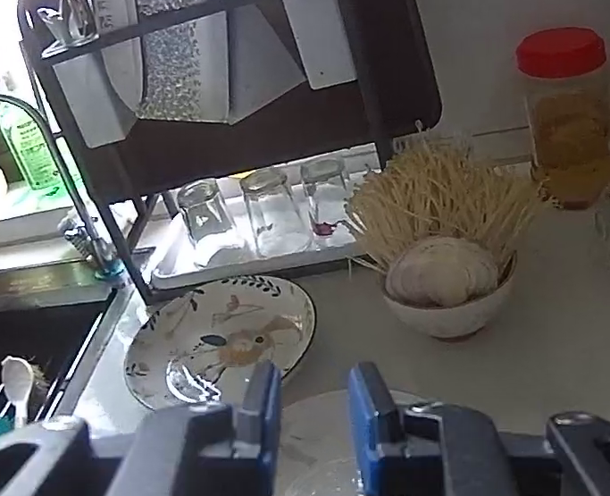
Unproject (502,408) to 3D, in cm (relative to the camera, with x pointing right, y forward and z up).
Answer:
(14.6, 47.0, -12.1)

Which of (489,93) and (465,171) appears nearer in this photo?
(465,171)

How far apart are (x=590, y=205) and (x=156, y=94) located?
1.448 feet

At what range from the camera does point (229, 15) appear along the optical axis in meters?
0.540

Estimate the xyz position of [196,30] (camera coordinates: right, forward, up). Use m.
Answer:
(-0.094, 0.541, 0.185)

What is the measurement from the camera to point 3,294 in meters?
0.820

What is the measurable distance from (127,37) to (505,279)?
0.373 m

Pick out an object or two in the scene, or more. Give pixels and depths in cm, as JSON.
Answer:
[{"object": "patterned plate", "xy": [220, 338], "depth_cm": 61.7}]

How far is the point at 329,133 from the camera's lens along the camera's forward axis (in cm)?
62.5

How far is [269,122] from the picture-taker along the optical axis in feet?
2.060

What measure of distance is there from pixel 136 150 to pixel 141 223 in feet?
0.269

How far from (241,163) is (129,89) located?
0.143m

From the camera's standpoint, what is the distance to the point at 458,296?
0.485 metres

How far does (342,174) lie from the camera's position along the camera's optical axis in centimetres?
66.6

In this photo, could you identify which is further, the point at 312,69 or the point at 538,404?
the point at 312,69

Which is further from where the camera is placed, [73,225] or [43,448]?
[73,225]

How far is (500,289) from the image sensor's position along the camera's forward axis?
48.4cm

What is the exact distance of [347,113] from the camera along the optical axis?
1.985 ft
